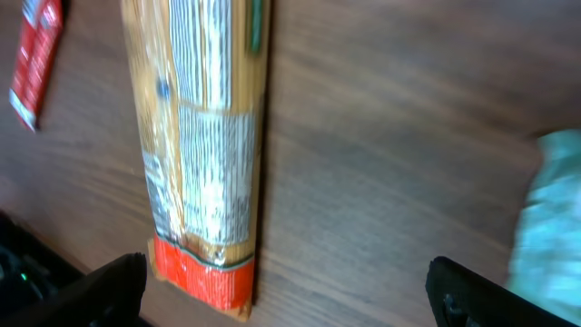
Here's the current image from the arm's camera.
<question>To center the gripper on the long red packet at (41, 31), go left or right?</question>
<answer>left</answer>
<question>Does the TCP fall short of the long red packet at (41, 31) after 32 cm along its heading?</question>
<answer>no</answer>
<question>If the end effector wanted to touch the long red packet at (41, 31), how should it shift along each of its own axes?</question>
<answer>left: 18.0 cm, up: 7.0 cm and forward: 15.9 cm</answer>
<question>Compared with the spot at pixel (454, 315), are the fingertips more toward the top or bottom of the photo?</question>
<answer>top</answer>
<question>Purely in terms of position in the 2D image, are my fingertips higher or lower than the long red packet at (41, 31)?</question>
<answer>lower</answer>
